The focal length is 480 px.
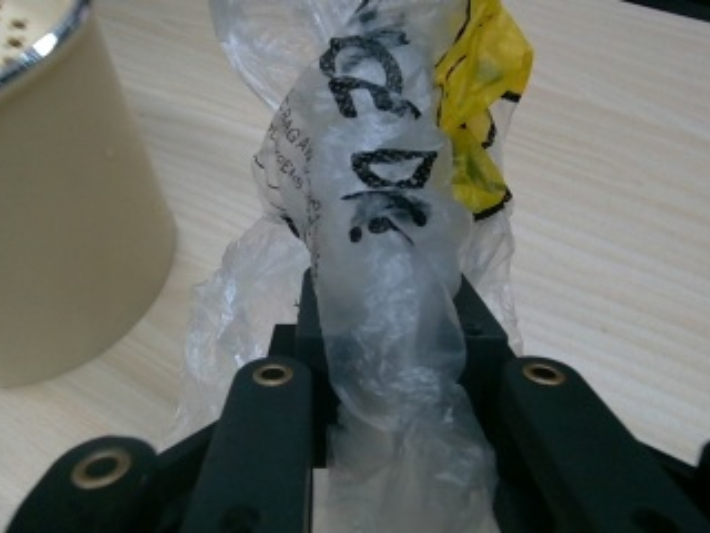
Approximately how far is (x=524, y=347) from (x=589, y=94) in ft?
0.602

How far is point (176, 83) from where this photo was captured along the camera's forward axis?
307mm

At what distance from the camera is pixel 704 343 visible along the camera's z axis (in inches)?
8.80

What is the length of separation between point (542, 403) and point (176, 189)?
0.240 meters

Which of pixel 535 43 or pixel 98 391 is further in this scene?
pixel 535 43

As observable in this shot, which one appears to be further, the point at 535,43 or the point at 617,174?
the point at 535,43

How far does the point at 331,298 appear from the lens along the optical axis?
8.0 centimetres

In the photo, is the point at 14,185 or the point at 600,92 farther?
the point at 600,92

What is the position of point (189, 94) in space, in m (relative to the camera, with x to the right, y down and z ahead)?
(-0.105, -0.109, 0.302)

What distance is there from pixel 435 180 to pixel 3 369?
19.6 cm

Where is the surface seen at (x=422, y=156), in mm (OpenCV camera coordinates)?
(12, -19, 84)

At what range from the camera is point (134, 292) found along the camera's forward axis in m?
0.211

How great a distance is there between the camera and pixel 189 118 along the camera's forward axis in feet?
0.954

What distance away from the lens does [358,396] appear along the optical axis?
7.6 centimetres

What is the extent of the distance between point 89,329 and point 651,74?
0.360 m

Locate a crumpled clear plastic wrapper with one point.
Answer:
[382, 167]

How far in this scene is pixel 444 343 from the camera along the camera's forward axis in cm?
7.8

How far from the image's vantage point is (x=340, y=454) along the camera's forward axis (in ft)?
0.258
